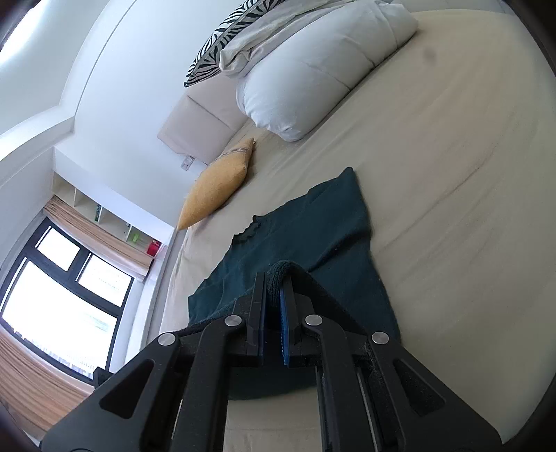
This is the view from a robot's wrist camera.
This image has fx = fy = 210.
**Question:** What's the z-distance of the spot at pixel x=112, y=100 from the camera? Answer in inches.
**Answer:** 60.3 inches

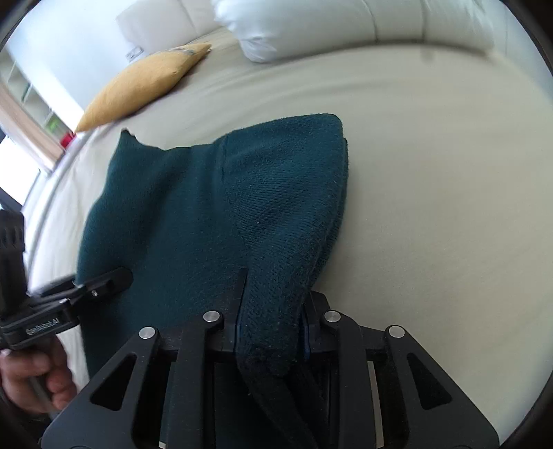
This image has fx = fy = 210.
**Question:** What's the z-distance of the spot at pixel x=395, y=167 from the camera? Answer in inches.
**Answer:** 7.0 inches

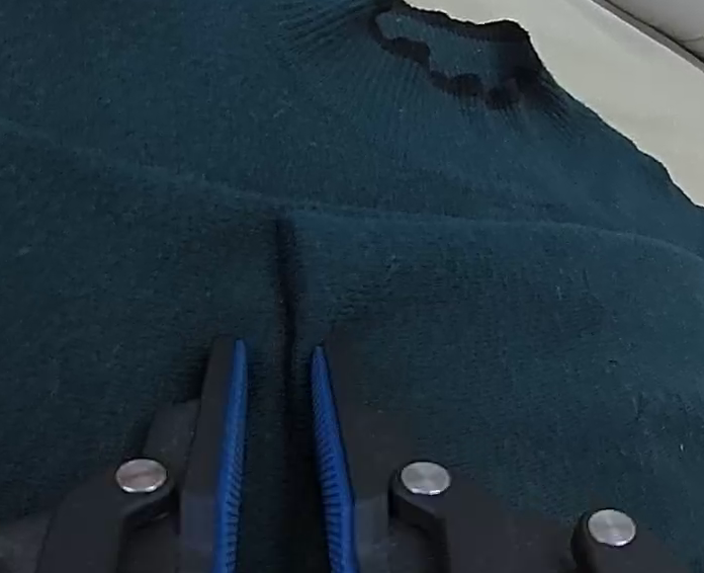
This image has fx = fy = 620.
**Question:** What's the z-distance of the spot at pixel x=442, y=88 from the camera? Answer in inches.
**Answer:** 7.7 inches

